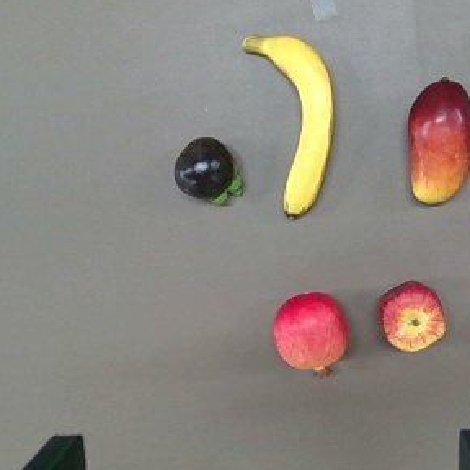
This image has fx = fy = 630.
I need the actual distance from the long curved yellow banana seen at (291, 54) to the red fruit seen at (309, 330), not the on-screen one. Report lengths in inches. About 10.8 inches.
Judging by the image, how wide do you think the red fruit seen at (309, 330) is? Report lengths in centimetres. Around 7.1 centimetres, I'd say.
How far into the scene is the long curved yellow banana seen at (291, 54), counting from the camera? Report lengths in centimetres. 63.4 centimetres.
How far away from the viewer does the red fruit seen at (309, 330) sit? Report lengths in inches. About 24.4 inches from the camera.
